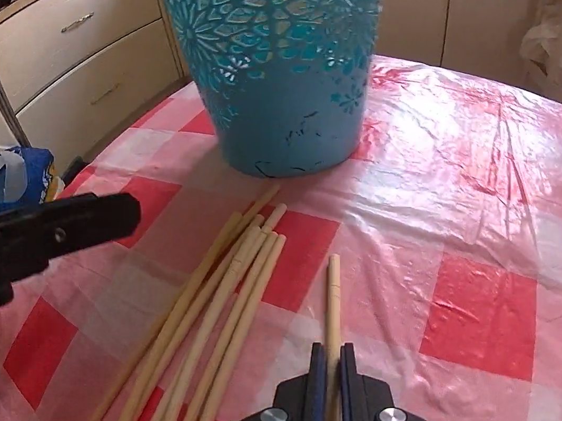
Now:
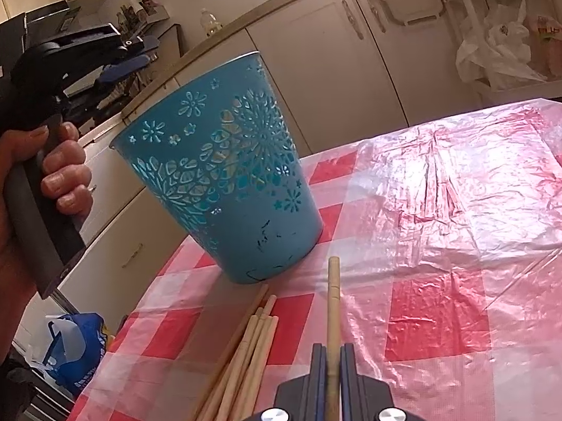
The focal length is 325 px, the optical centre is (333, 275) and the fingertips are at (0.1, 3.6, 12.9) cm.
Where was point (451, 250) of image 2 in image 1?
[511, 244]
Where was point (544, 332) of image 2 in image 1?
out of view
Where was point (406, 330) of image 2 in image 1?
[450, 320]
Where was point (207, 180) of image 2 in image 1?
[265, 31]
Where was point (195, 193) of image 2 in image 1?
[239, 41]
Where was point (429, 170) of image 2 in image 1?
[495, 135]
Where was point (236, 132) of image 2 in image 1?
out of view
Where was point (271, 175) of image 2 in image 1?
[346, 59]
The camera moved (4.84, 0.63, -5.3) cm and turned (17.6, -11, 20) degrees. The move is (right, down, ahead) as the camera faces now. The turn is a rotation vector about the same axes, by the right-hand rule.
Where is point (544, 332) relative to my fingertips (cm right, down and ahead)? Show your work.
Same point in image 1: out of view, so can't triangulate
Depth ≈ 12.9 cm
Right of the camera ≈ 10.0 cm
Down from the camera ≈ 2.7 cm
Offset = (right, down, depth) - fingertips = (10.0, 2.7, 12.9) - (0.1, 3.6, 12.9) = (9.9, -0.9, 0.0) cm
Would closing now pinch that exact spot? no
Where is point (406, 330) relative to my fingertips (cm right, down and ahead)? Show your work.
Same point in image 1: (450, 320)
Lens distortion: small
With the camera's turn undone = (450, 320) rotated by (-17.6, 11, -20) degrees = (568, 373)
Shift in x = 568 - 406 = 162 px
Pixels from centre = 568 - 333 = 235 px
Depth = (focal length * move right - pixels from centre * move ahead) / shift = (325 * 4.84 - 235 * (-5.3)) / 162 = (1573 - (-1245.5)) / 162 = 2818.5 / 162 = 17.4 cm
Right of the camera = (x - centre x) * depth / focal length = (406 - 333) * 17.4 / 325 = 3.9 cm
Down from the camera = (y - centre y) * depth / focal length = (330 - 275) * 17.4 / 325 = 2.9 cm
Offset = (right, down, depth) - fingertips = (3.9, 2.9, 17.4) - (0.1, 3.6, 12.9) = (3.8, -0.7, 4.5) cm
Would closing now pinch that exact spot? no
